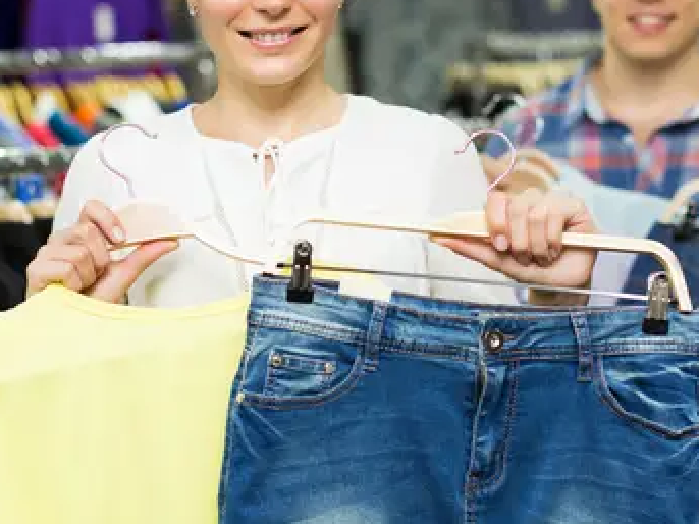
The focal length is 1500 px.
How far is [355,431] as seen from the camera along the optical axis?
142cm

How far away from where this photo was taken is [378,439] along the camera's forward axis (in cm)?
143

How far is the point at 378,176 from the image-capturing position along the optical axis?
164 cm

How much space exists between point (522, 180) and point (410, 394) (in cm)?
82

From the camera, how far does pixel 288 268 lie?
57.8 inches

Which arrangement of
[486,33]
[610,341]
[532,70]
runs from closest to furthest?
[610,341] → [532,70] → [486,33]

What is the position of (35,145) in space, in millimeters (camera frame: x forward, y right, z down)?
(3101, -649, -240)

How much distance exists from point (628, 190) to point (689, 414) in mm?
964

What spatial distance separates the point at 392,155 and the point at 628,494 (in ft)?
1.51

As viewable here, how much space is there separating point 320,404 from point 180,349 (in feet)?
0.48

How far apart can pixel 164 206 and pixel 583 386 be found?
462mm

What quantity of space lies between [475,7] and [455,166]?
369 cm

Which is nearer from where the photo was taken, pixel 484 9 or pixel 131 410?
pixel 131 410

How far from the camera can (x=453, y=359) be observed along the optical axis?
1.42 meters

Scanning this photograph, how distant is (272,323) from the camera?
4.57 ft

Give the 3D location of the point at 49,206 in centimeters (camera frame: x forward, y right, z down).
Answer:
(227, -45, -8)

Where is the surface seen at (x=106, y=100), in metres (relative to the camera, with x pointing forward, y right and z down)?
(3.56, -0.58, -0.38)

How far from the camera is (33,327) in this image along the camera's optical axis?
1.44 metres

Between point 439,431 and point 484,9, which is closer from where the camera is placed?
point 439,431

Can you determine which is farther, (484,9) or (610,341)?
(484,9)

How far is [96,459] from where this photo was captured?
1.43 metres

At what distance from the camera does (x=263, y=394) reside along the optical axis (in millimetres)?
1386

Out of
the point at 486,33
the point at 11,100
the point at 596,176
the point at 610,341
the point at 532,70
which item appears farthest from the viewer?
the point at 486,33
